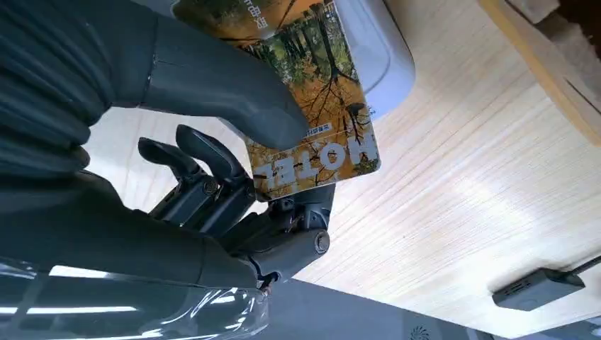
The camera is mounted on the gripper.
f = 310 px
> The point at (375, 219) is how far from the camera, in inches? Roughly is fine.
I'd say 11 in.
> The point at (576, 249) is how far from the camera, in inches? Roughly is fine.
I'd say 13 in.
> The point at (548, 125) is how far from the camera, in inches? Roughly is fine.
I'd say 8 in.
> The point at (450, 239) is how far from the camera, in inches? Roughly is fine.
I'd say 12 in.
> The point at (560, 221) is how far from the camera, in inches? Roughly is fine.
I'd say 12 in.
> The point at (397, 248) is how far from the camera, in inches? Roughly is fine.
I'd say 12 in.
